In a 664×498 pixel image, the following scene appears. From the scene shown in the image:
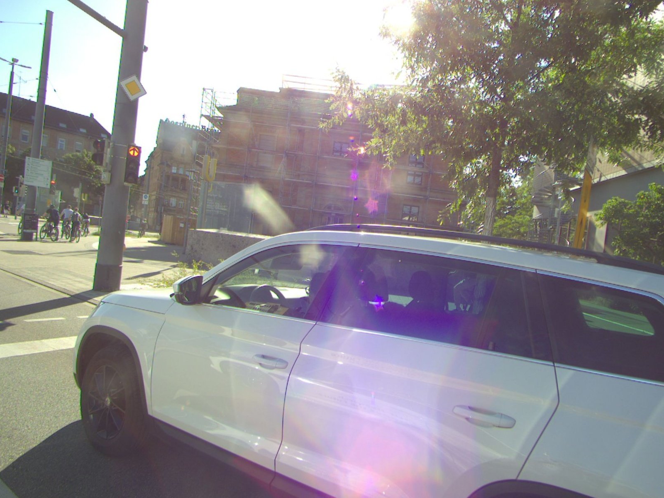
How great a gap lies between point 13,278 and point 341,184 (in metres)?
23.9

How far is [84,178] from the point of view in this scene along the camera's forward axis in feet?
238

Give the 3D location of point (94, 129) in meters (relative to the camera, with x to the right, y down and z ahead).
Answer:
(-46.08, -22.41, 83.81)

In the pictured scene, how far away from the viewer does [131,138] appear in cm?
945

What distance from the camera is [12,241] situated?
19.7 m

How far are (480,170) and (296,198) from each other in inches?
1137

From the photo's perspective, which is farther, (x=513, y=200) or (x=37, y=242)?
(x=37, y=242)

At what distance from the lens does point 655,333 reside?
4.64ft

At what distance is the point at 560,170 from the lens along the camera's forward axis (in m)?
4.15

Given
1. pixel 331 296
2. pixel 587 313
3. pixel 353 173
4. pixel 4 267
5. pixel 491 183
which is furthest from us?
pixel 353 173

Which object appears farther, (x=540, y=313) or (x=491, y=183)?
(x=491, y=183)

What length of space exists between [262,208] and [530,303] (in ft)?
78.0

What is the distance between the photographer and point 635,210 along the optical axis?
19586 millimetres

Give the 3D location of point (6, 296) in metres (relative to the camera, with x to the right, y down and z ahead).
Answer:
(-5.88, 0.84, 7.83)

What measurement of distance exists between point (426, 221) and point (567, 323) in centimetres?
3206

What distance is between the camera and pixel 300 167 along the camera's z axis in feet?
111

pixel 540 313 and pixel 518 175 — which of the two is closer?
pixel 540 313

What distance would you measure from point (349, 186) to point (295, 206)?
173 inches

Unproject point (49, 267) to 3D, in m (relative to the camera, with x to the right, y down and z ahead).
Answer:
(-8.15, 0.51, 12.43)

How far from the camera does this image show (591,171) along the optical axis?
4262mm

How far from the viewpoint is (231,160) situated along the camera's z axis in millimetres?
34278

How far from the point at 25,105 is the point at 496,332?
9709cm

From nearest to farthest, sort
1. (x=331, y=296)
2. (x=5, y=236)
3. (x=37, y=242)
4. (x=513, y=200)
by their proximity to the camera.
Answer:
(x=331, y=296), (x=513, y=200), (x=37, y=242), (x=5, y=236)
